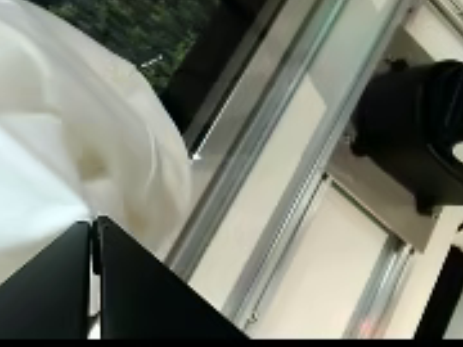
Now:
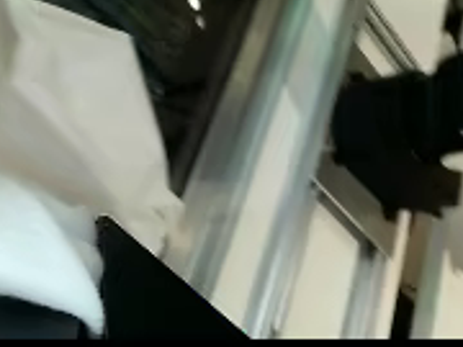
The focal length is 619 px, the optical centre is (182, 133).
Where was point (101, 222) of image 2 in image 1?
on the gripper
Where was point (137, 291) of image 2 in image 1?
on the gripper
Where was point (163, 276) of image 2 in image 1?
on the gripper
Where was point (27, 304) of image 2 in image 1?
on the gripper
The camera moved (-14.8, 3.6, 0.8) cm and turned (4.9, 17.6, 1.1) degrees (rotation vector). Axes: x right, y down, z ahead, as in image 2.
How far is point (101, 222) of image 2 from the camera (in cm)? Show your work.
Match in image 1: it moves with the camera, so can't triangulate
Depth ≈ 16.0 cm
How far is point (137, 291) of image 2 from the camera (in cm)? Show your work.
Match in image 1: it moves with the camera, so can't triangulate
Depth ≈ 11.6 cm
